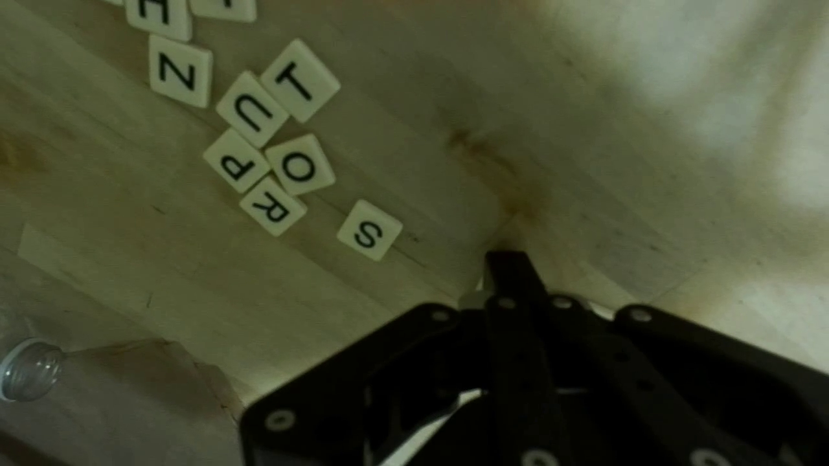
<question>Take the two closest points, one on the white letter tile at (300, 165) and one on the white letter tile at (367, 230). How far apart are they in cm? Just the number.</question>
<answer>1.1</answer>
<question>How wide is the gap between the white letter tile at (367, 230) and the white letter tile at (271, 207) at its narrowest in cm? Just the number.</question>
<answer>1.4</answer>
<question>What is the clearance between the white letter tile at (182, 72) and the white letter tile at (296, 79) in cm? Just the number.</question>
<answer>1.6</answer>
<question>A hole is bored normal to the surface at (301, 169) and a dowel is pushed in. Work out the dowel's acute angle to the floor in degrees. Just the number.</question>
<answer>88</answer>
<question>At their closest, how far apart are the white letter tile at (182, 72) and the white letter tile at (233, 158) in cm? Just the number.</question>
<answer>1.0</answer>
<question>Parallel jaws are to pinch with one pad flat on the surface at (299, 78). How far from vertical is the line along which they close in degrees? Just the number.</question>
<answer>2</answer>
